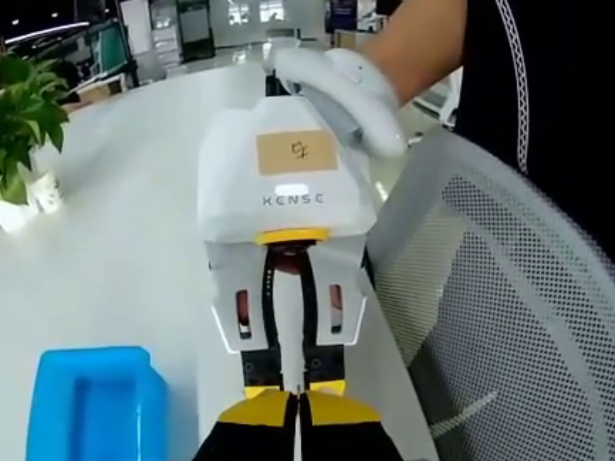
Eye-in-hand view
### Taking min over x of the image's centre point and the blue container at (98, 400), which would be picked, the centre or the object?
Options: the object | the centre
the object

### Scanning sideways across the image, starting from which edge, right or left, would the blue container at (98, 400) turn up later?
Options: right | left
right

